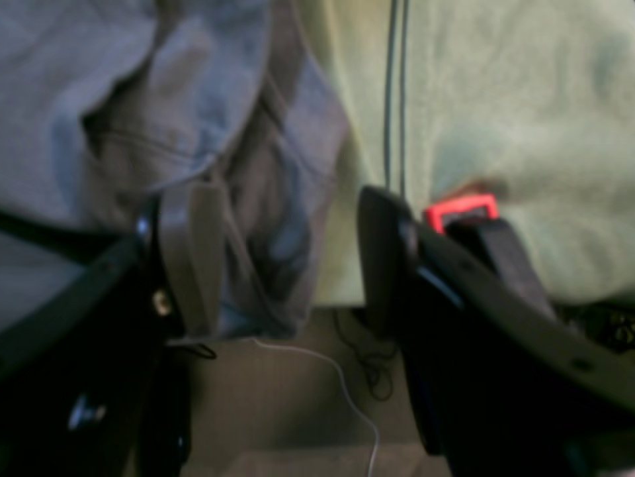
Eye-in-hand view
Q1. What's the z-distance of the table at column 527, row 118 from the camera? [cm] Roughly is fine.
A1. The table at column 527, row 118 sits about 17 cm away.

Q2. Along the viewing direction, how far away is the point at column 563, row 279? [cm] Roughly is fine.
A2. The point at column 563, row 279 sits about 17 cm away.

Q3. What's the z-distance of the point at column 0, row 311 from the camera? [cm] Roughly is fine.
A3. The depth is 13 cm.

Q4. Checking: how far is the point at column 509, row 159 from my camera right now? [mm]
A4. Estimated at 170 mm.

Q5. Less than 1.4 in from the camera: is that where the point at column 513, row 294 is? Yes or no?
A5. No

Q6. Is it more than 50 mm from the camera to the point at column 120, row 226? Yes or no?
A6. Yes

